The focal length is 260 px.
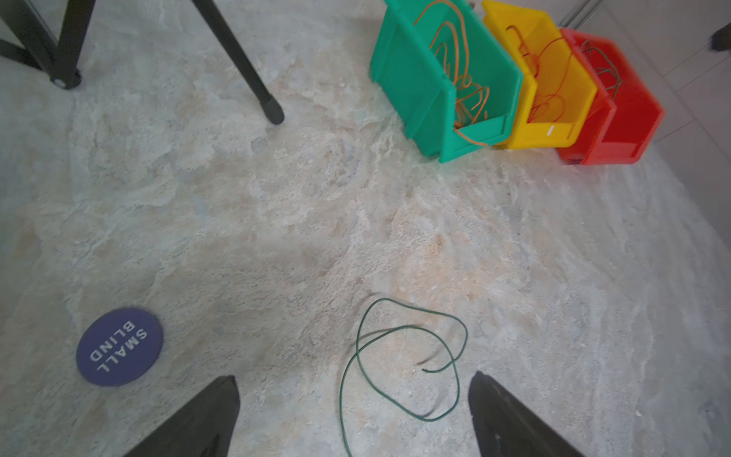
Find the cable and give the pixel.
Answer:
(408, 327)

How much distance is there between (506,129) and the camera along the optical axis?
314mm

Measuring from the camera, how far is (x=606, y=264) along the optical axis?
337 mm

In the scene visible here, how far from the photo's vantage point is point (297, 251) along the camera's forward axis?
0.23m

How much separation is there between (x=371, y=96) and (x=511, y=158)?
213 mm

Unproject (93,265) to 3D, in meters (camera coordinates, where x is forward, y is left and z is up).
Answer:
(0.187, 0.192, -0.017)

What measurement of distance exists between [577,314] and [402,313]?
0.723 feet

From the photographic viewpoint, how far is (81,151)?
0.696 ft

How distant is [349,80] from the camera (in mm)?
326

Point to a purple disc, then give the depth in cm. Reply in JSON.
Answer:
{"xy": [118, 345], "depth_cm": 17.3}

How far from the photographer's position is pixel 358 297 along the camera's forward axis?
0.23m

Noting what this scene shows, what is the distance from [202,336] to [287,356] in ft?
0.21

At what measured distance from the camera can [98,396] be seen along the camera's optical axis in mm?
163

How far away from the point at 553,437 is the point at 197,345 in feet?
0.68

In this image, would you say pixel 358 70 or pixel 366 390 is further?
pixel 358 70

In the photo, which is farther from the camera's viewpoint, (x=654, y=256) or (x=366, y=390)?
(x=654, y=256)

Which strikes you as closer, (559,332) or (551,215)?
(559,332)

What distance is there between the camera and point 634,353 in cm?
29.5

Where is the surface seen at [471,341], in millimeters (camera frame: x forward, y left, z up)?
(245, -112, -92)
